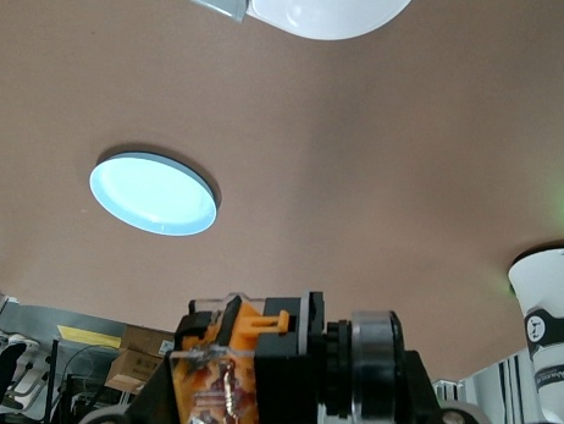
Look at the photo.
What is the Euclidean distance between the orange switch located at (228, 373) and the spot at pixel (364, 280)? I get 74.7 centimeters.
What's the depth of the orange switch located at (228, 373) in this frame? 13.3 centimeters or so.
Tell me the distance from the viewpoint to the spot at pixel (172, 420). Somewhere near 14.1 centimeters.
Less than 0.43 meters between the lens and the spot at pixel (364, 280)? no
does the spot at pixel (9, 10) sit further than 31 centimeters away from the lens yes
